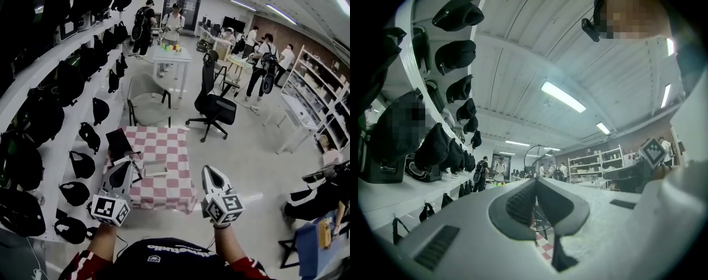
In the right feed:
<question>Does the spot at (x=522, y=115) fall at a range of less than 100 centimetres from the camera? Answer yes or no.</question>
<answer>No.</answer>
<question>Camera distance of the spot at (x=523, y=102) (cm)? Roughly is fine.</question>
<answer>Roughly 208 centimetres.</answer>
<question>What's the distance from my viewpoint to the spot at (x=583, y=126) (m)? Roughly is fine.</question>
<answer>Roughly 3.12 metres.</answer>
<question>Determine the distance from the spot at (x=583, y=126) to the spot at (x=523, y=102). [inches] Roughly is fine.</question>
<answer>Roughly 101 inches.</answer>
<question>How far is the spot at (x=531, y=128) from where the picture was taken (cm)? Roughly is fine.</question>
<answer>Roughly 292 centimetres.</answer>
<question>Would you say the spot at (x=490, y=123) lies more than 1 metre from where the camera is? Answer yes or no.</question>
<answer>Yes.</answer>
